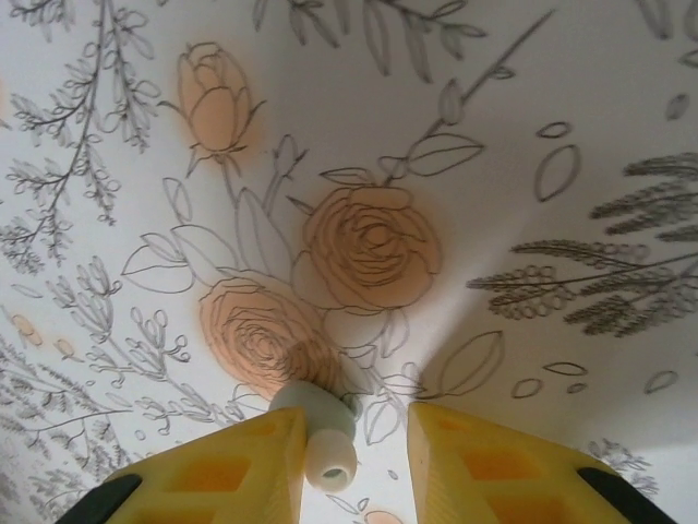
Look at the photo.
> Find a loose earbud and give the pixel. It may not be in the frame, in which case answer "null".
x=315, y=431
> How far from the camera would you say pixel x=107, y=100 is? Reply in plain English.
It's roughly 88 millimetres from the lens.
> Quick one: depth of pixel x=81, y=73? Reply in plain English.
Roughly 87 millimetres.
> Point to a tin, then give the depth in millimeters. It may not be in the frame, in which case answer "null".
null
